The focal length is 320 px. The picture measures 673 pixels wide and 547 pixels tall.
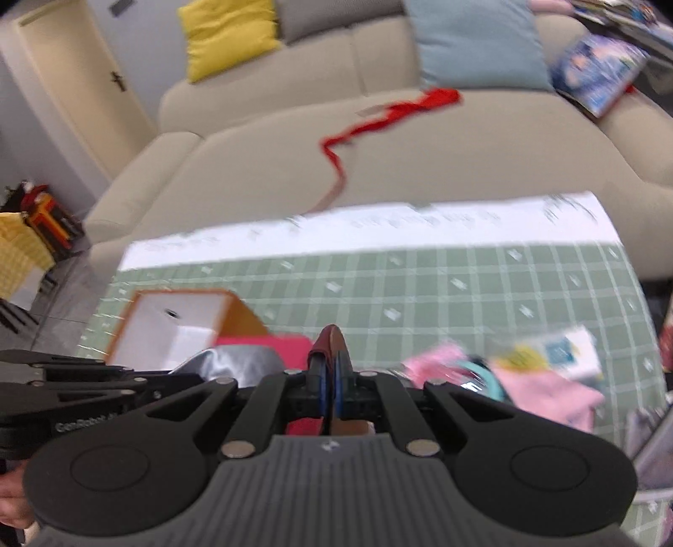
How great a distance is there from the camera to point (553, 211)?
43.1 centimetres

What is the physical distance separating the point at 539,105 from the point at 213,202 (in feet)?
3.035

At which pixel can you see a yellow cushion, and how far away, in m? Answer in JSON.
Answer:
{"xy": [224, 38], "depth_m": 0.884}

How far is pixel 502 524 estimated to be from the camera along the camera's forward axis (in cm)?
3.7

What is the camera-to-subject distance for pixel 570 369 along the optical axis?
255mm

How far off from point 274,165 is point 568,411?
2.596ft

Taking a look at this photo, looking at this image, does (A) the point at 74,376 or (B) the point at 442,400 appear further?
(A) the point at 74,376

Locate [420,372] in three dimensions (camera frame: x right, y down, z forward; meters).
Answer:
(0.101, 0.099, 0.339)

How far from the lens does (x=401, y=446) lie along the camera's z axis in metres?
0.061

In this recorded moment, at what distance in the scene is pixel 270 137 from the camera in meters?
0.885

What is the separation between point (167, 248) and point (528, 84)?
3.638 ft

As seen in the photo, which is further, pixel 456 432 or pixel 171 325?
pixel 171 325

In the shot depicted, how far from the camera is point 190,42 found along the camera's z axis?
3.047ft

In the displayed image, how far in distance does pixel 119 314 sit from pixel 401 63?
109.9 cm

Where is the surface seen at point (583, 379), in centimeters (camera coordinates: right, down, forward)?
(26.9, 10.1, 24.5)

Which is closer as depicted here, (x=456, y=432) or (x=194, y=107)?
(x=456, y=432)

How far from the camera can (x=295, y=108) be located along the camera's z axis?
0.997 m

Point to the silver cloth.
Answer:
(236, 364)

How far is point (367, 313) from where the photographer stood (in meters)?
0.432
